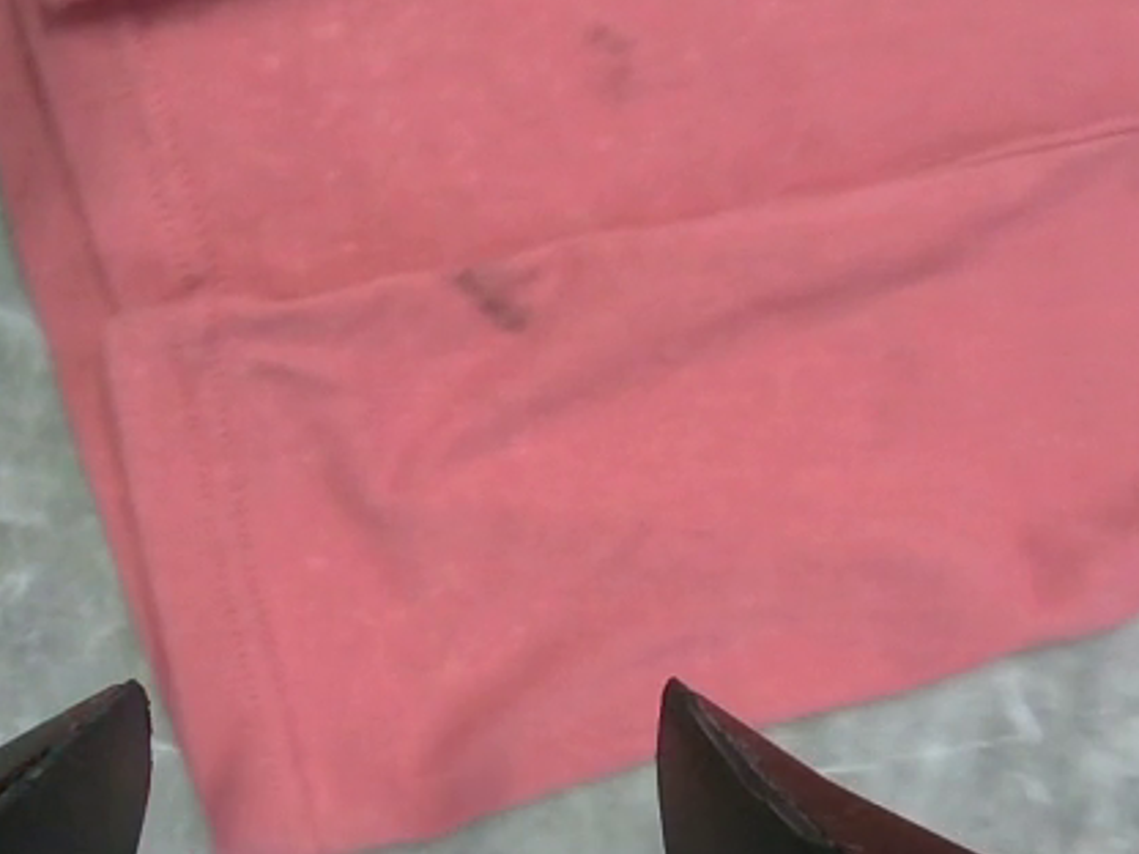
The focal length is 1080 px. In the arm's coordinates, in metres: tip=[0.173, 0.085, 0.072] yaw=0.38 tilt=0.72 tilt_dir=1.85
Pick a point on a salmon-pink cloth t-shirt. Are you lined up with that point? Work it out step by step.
Salmon-pink cloth t-shirt: pixel (562, 318)
Spot straight below the gripper: (383, 617)
Offset right in the picture ≈ 0.035 m
Offset up in the picture ≈ 0.059 m
Picture right, in the arm's axes = (cos(yaw), sin(yaw)) = (cos(0.38), sin(0.38)) = (0.929, 0.371)
Picture up, in the arm's axes = (-sin(yaw), cos(yaw)) = (-0.371, 0.929)
Move = offset right × picture right + offset up × picture up = 0.035 × (0.929, 0.371) + 0.059 × (-0.371, 0.929) = (0.011, 0.068) m
New position = tip + move = (0.173, 0.085) + (0.011, 0.068) = (0.184, 0.153) m
Length of the move = √(0.011² + 0.068²) = 0.069 m
Lined up (within 0.02 m)? 0.069 ≥ 0.02, so no
